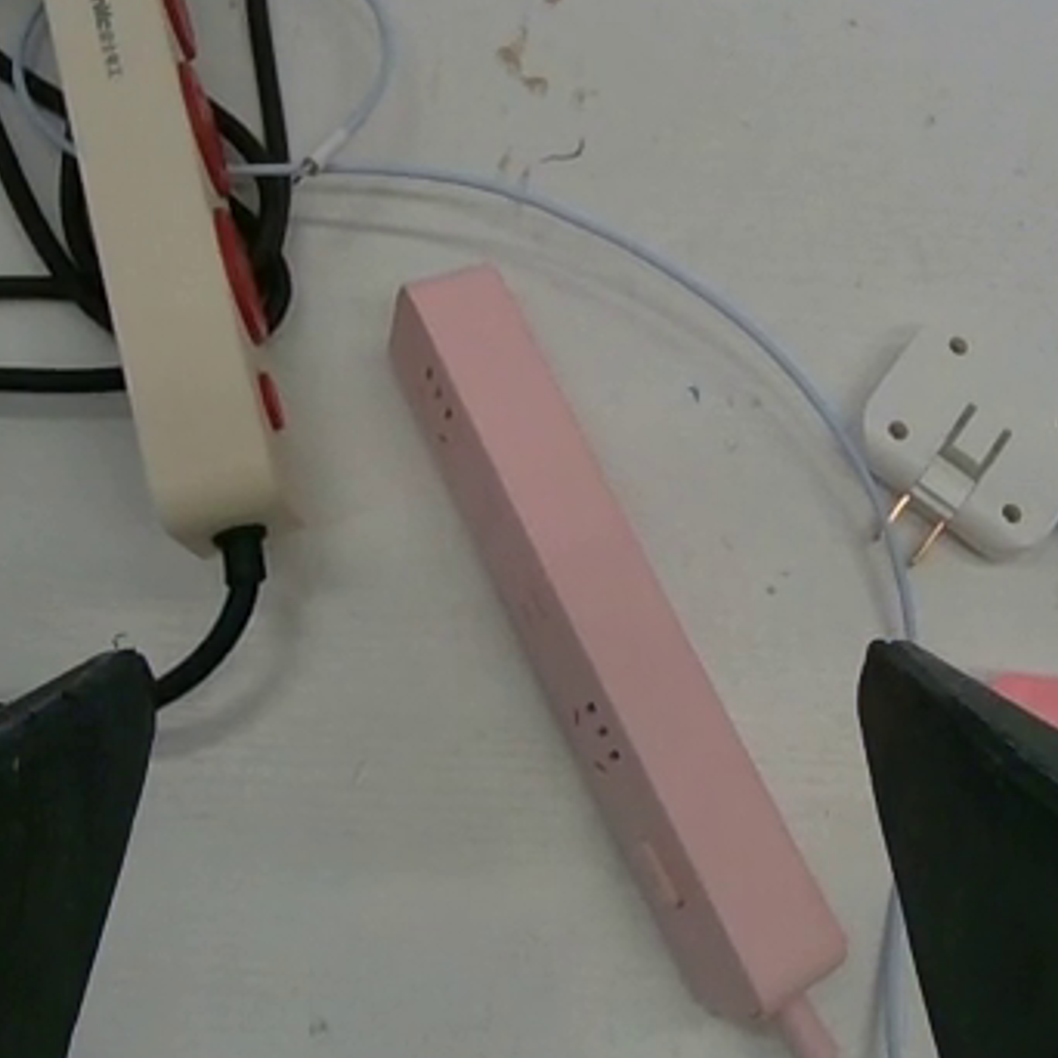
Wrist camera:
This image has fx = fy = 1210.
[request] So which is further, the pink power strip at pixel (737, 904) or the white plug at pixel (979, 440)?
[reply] white plug
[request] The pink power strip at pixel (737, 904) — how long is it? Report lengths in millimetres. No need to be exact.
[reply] 195
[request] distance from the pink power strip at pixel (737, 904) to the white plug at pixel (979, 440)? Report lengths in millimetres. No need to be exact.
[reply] 155
